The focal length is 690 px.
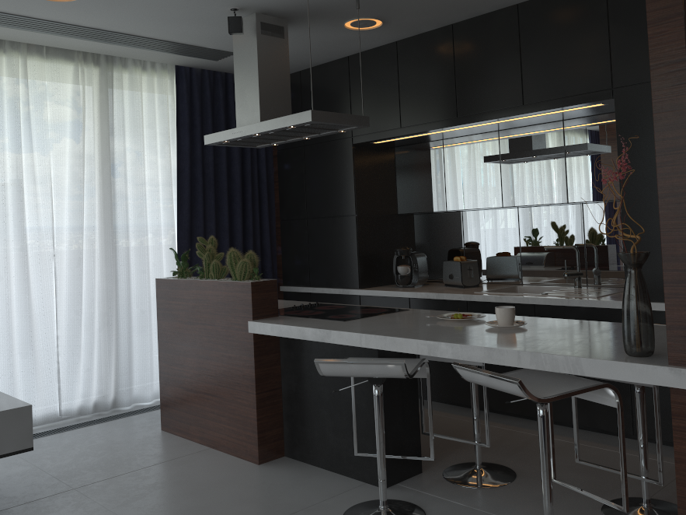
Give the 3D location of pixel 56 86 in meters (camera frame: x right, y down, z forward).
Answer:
(-1.99, -1.18, 4.69)

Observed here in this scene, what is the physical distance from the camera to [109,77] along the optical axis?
4.91 m

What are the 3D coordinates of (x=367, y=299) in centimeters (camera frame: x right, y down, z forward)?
(18, 31, 520)

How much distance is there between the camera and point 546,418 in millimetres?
2530

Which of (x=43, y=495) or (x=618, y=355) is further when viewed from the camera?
(x=43, y=495)

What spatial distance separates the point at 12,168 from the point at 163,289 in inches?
52.2

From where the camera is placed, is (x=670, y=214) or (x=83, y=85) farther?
(x=83, y=85)

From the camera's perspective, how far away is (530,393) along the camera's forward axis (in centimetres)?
228

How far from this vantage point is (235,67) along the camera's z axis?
422 cm

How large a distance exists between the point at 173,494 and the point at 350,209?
101 inches

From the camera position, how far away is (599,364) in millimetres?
2265

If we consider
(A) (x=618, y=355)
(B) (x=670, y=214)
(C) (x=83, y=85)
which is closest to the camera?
(B) (x=670, y=214)

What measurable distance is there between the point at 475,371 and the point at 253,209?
364 centimetres

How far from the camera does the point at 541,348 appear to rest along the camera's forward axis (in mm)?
2509

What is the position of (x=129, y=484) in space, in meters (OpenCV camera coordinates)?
(-1.07, 1.13, 3.53)

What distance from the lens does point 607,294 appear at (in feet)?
13.3

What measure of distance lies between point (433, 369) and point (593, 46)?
2332mm

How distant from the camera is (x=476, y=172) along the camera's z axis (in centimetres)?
497

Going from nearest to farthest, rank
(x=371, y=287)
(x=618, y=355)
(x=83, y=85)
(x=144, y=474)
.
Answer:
(x=618, y=355)
(x=144, y=474)
(x=83, y=85)
(x=371, y=287)

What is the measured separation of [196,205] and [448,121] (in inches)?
83.5

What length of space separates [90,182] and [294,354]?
2179 mm

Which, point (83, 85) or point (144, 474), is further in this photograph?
point (83, 85)

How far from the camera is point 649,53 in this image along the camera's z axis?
2.09 metres
